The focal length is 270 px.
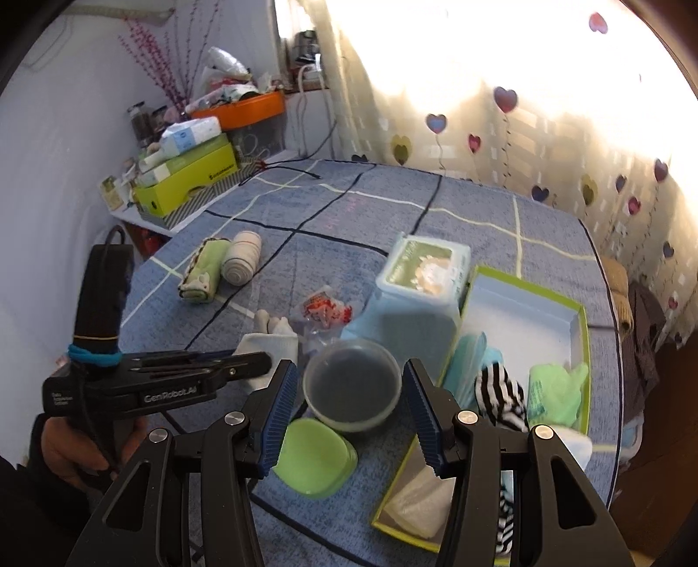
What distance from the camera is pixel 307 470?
14.1 centimetres

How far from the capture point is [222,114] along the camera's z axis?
1.793 ft

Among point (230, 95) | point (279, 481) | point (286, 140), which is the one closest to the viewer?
point (279, 481)

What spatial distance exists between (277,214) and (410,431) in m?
0.409

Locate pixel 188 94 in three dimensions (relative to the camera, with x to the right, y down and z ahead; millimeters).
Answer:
(-569, -721, 622)

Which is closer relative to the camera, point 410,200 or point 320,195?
point 410,200

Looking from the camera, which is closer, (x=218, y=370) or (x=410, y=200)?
(x=218, y=370)

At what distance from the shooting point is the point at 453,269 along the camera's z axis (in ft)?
0.782

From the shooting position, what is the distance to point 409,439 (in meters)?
0.200

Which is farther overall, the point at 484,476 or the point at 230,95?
the point at 230,95

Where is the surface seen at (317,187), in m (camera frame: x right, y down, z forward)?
(-0.063, -0.226, 0.520)

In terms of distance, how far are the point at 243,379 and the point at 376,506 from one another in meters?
0.146

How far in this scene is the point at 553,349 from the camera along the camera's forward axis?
0.234m

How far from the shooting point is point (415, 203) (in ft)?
1.469

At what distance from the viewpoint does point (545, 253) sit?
33.8 centimetres

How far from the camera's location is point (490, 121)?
17.98 inches

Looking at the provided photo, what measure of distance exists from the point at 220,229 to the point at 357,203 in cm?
25.8

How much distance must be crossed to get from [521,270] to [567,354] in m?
0.139

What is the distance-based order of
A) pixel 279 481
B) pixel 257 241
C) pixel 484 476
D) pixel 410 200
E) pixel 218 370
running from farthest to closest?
pixel 410 200, pixel 257 241, pixel 279 481, pixel 218 370, pixel 484 476

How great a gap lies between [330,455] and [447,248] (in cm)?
22.2

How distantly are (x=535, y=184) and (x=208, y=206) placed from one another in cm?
74.7

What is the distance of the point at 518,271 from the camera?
12.53 inches

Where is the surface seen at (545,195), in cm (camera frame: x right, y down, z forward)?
(46.2, -23.6, 46.9)
